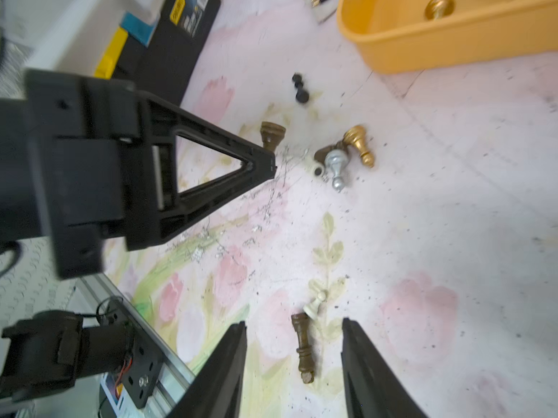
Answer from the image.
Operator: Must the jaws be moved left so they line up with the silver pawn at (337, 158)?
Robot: No.
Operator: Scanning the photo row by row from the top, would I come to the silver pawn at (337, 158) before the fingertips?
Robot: Yes.
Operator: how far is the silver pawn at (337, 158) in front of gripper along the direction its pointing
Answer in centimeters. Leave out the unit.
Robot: 18.1
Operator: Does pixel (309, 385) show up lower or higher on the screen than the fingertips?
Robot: Lower.
